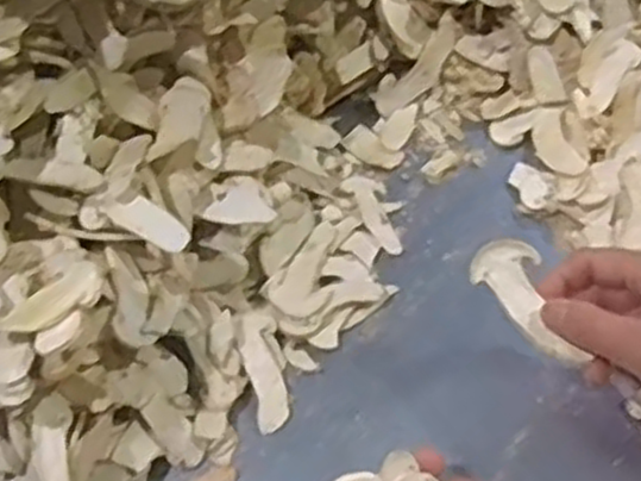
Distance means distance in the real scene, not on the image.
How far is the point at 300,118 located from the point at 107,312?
0.216 m

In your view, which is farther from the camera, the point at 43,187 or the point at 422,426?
the point at 422,426

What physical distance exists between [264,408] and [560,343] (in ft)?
0.598

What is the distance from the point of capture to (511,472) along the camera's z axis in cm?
52.4

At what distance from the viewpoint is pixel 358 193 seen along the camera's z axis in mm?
623

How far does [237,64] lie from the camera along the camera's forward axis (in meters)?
0.557

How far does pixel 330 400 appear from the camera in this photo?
0.556 m

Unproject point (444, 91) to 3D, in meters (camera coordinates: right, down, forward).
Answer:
(0.092, -0.111, 0.671)

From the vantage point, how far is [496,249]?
0.503 meters

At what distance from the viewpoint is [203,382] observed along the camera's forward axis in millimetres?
546

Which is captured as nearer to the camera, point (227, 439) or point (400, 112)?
point (227, 439)

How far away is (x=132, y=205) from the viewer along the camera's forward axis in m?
0.499

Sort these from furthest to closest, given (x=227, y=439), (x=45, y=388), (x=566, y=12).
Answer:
(x=566, y=12), (x=227, y=439), (x=45, y=388)

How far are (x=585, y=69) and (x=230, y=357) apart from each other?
0.322m

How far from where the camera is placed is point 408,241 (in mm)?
608

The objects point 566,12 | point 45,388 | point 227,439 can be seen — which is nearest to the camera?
point 45,388

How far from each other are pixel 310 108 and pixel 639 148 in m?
0.227

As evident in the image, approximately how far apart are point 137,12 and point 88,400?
0.713 feet

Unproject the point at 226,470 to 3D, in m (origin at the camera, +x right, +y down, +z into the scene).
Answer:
(-0.056, 0.137, 0.534)

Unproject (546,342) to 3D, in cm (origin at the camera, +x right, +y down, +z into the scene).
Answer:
(12.2, 5.5, 48.6)

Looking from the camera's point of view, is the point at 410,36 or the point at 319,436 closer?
the point at 319,436

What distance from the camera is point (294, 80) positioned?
2.107ft

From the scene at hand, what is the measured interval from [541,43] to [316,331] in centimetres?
26.8
